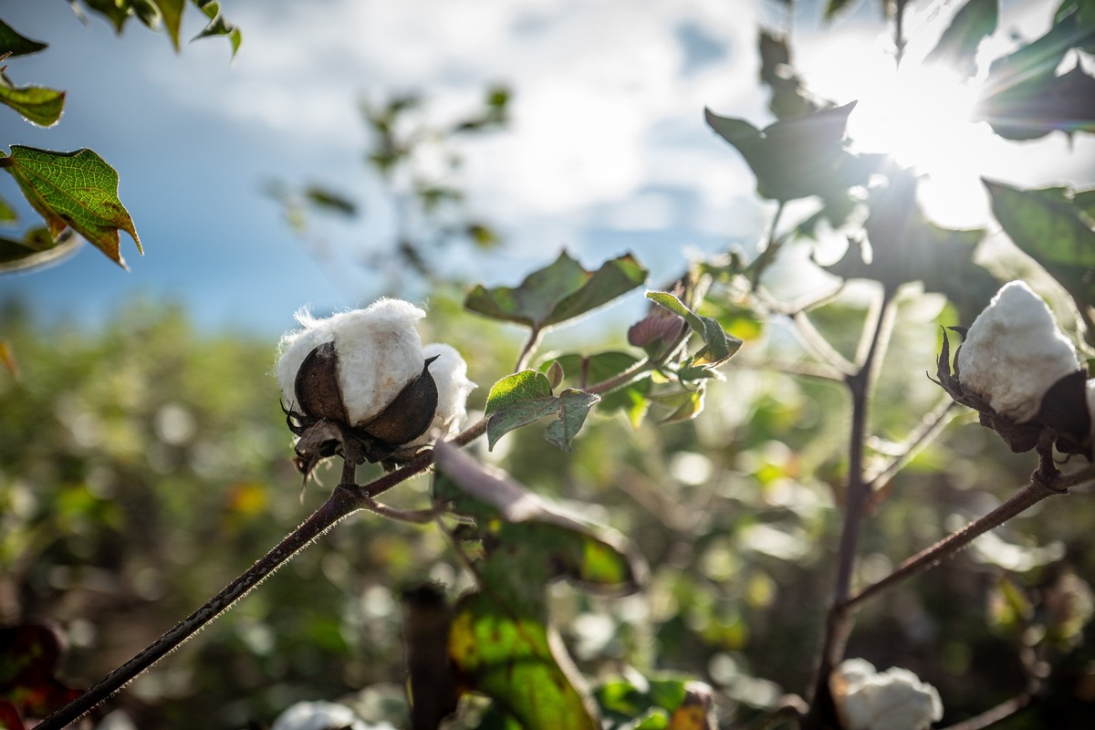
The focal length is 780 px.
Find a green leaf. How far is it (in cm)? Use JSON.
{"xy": [535, 533], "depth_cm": 22.6}
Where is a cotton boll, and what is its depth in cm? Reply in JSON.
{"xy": [359, 355], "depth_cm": 24.0}
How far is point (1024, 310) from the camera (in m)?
0.219
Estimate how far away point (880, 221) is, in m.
0.327
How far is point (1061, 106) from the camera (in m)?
0.279
